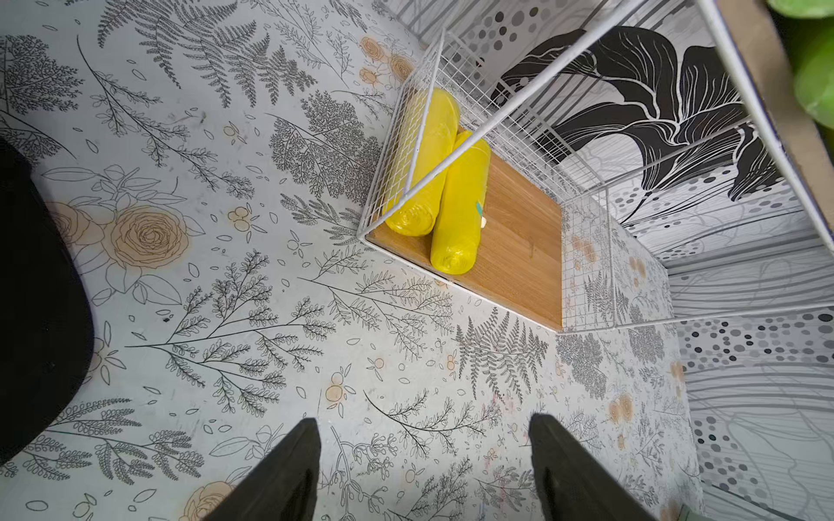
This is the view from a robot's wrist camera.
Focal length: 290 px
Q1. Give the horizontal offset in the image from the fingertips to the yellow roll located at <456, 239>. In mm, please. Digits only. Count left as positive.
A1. -30

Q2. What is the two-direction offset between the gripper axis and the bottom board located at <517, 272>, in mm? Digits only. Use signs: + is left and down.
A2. -118, 87

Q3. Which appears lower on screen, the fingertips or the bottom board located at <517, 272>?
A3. the fingertips

